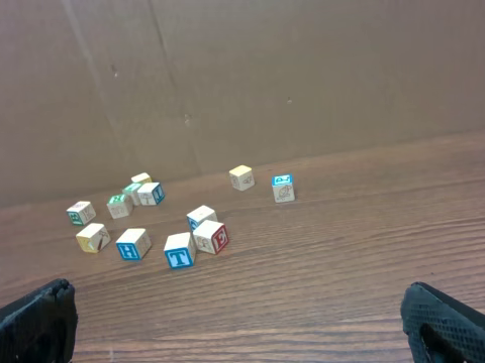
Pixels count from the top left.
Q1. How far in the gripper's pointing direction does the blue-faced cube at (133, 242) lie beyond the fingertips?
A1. 28.1 cm.

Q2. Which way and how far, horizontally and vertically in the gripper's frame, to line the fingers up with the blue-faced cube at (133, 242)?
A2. Left by 14.9 cm / down by 18.0 cm.

